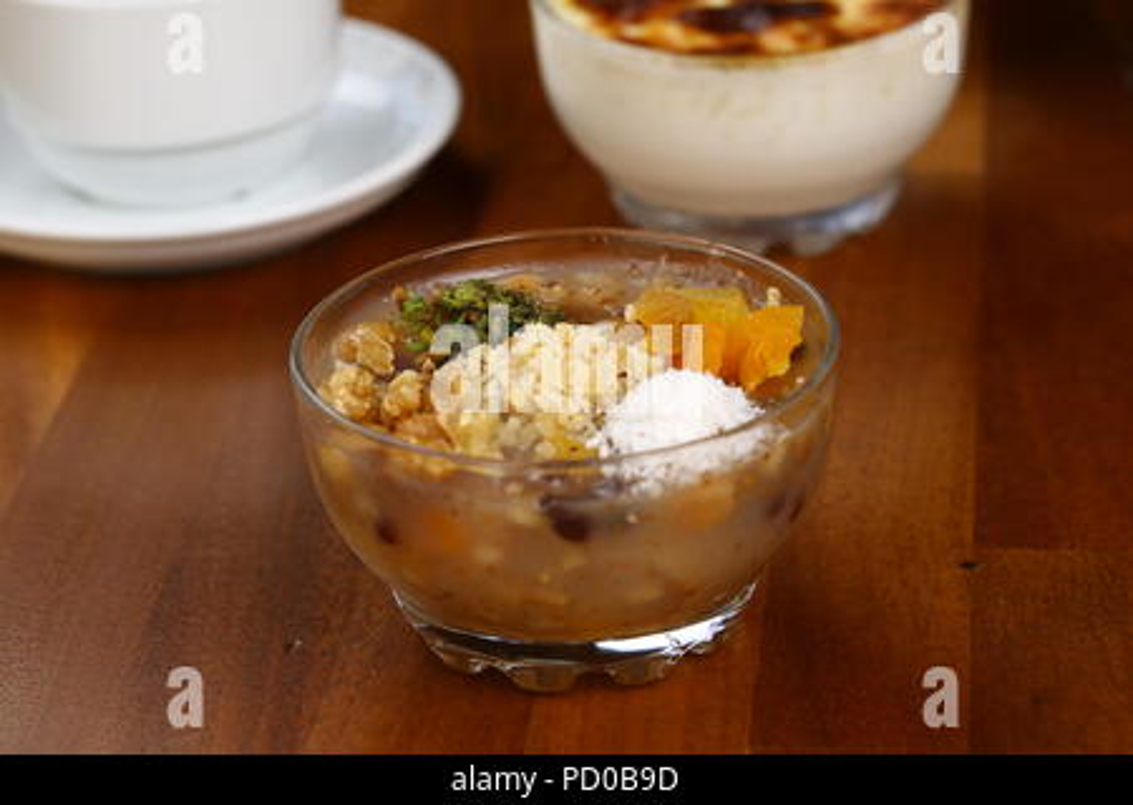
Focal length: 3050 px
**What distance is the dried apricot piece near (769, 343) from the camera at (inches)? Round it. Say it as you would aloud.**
Twenty-three inches

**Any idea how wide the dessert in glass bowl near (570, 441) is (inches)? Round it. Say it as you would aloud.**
Four inches

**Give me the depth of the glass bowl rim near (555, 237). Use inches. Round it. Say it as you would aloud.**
Twenty-five inches

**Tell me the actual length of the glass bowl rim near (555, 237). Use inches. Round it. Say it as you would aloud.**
Four inches

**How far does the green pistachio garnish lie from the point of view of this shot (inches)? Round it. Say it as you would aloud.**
Twenty-four inches

